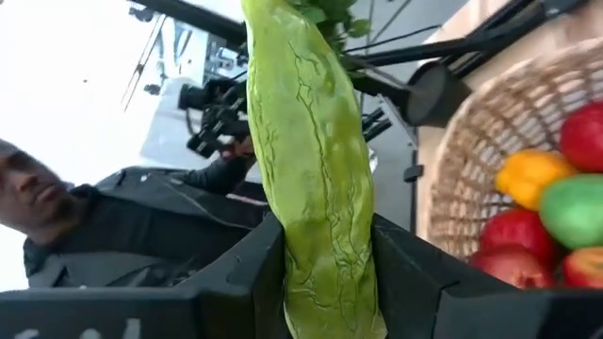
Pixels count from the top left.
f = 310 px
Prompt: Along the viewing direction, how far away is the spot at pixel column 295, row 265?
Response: About 9.2 centimetres from the camera.

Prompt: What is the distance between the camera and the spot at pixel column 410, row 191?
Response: About 67.7 centimetres from the camera.

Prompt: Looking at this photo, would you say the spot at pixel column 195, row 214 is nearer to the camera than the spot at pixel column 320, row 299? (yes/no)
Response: No

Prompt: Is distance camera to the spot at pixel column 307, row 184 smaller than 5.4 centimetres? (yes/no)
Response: No

